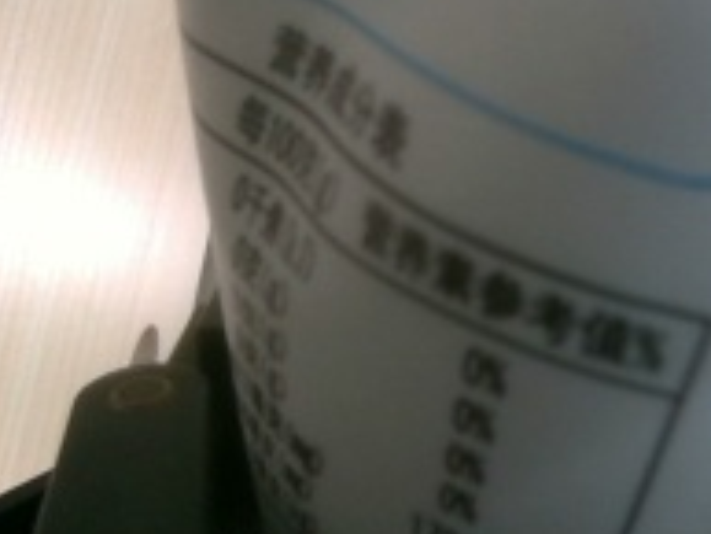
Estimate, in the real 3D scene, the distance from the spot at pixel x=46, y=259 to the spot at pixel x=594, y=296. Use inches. 12.1
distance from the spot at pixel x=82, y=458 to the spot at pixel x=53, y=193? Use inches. 10.5
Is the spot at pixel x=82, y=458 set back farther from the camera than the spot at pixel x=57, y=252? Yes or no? no
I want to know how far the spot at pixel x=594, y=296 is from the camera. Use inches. 2.0
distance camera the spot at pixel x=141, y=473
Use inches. 2.7
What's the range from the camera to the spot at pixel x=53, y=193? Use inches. 12.4
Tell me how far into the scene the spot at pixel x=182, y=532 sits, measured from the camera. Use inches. 2.5
